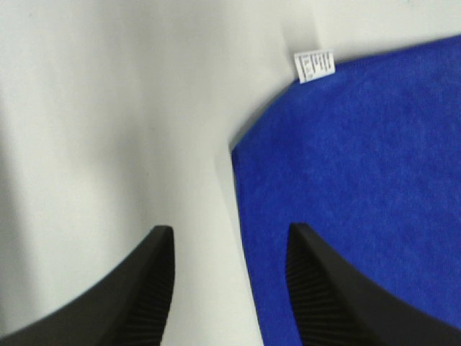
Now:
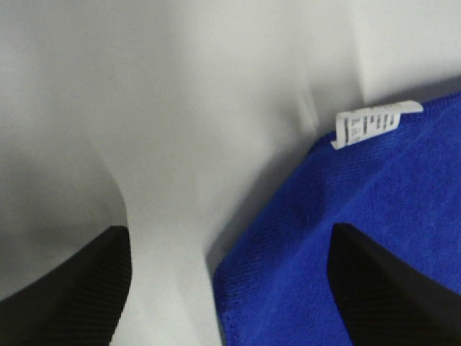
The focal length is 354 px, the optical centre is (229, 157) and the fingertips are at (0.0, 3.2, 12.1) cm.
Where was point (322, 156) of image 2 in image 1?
[293, 89]
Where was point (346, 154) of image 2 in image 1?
[306, 86]
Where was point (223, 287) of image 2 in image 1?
[237, 157]
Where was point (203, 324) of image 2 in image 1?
[227, 191]
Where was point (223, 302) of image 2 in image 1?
[237, 166]
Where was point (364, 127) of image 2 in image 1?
[313, 67]
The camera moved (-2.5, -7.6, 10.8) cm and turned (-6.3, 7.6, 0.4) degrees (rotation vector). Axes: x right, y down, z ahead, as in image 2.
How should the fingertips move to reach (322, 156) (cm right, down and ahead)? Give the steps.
Same point in image 1: (293, 89)
Lens distortion: small
Without the rotation = (293, 89) rotated by (6.3, -7.6, -0.4) degrees = (246, 49)
Shift in y = 49 - 156 = -107 px
Pixels from centre = 49 - 157 = -108 px
Depth = (focal length × move down - pixels from centre × move ahead) / shift = (354 × (-7.6) - (-108) × 10.8) / (-107) = (-2690.4 - (-1166.4)) / (-107) = -1524 / (-107) = 14.2 cm
Right of the camera = (x - centre x) × depth / focal length = (322 - 229) × 14.2 / 354 = 3.7 cm
Down from the camera = (y - centre y) × depth / focal length = (156 - 157) × 14.2 / 354 = 0.0 cm
From the fingertips = (right, down, depth) - fingertips = (3.7, 0.0, 14.2) - (0.0, 3.2, 12.1) = (3.7, -3.2, 2.1) cm
Between the fingers? no
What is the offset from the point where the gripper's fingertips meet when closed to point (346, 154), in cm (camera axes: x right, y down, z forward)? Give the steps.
Same point in image 1: (306, 86)
Lens distortion: small
Without the rotation = (306, 86) rotated by (6.3, -7.6, -0.4) degrees = (259, 46)
Shift in y = 46 - 154 = -108 px
Pixels from centre = 46 - 157 = -111 px
Depth = (focal length × move down - pixels from centre × move ahead) / shift = (354 × (-7.6) - (-111) × 10.8) / (-108) = (-2690.4 - (-1198.8)) / (-108) = -1491.6 / (-108) = 13.8 cm
Right of the camera = (x - centre x) × depth / focal length = (346 - 229) × 13.8 / 354 = 4.6 cm
Down from the camera = (y - centre y) × depth / focal length = (154 - 157) × 13.8 / 354 = -0.1 cm
From the fingertips = (right, down, depth) - fingertips = (4.6, -0.1, 13.8) - (0.0, 3.2, 12.1) = (4.6, -3.3, 1.7) cm
Between the fingers? no
